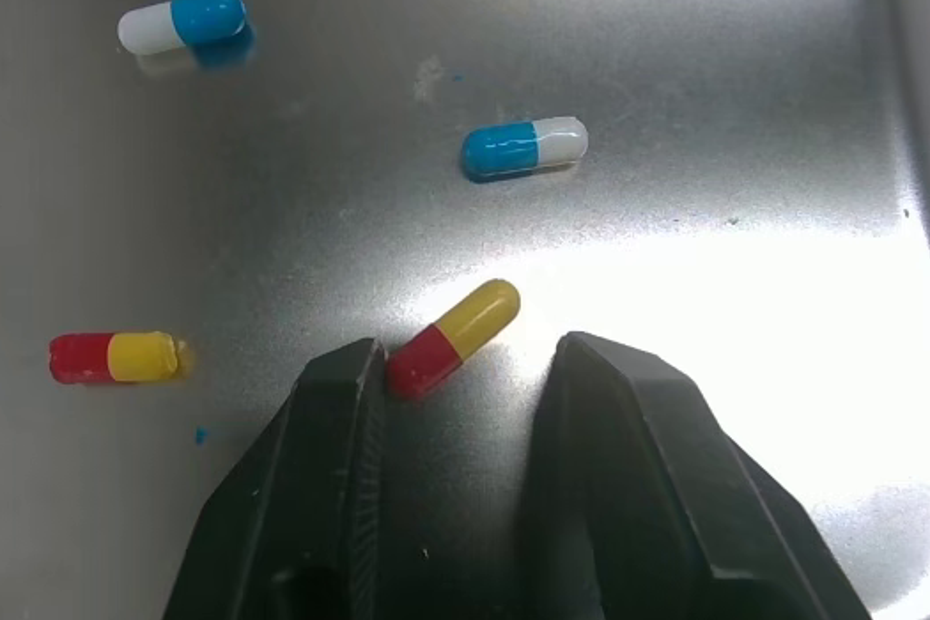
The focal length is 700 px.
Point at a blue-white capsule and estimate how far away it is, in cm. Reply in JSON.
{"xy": [206, 18], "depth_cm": 11.0}
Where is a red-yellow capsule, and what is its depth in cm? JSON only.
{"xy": [473, 321], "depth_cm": 9.9}
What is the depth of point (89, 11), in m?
0.12
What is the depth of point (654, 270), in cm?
10.2
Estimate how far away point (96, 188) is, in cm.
11.0
